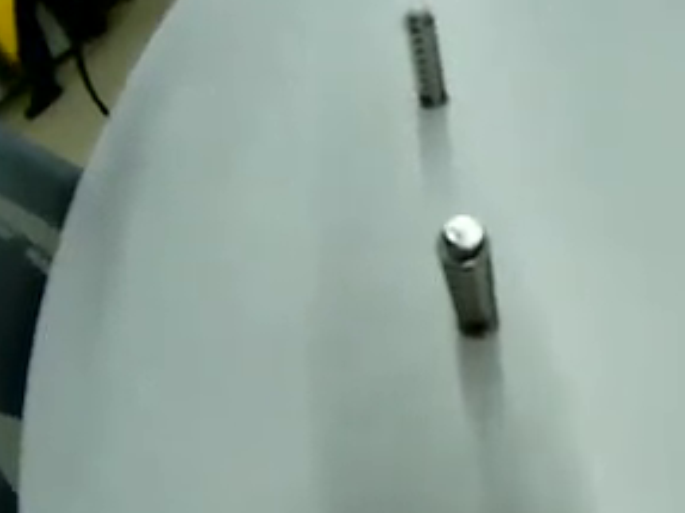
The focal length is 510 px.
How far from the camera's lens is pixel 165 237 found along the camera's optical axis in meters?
0.267

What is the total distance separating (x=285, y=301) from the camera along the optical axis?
0.708ft

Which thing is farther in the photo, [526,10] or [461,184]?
[526,10]

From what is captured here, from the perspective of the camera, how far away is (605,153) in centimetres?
20.7

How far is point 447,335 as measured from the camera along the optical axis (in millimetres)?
183

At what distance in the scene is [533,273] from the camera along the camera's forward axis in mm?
185

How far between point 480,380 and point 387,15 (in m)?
0.268

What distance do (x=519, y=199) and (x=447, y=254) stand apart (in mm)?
85

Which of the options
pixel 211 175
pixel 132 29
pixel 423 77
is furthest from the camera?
pixel 132 29

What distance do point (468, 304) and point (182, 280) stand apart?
0.150m

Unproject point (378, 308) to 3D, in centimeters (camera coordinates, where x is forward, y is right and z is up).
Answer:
(19.9, 1.4, -2.1)

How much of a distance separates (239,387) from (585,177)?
0.175 m

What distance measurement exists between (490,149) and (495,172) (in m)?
0.016

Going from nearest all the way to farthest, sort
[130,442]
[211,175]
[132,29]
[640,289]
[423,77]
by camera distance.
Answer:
1. [640,289]
2. [130,442]
3. [423,77]
4. [211,175]
5. [132,29]

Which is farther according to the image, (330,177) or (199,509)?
(330,177)

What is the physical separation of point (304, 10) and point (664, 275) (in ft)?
1.084

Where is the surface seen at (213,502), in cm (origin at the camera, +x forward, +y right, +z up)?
(17.9, -5.7, -9.2)

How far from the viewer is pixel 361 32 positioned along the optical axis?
32.3 cm

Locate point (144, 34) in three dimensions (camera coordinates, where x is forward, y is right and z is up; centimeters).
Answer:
(261.3, -126.5, 128.5)

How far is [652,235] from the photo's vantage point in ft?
0.580

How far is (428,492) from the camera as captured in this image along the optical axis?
0.507 feet

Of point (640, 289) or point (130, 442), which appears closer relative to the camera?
point (640, 289)

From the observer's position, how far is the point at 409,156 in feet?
0.788
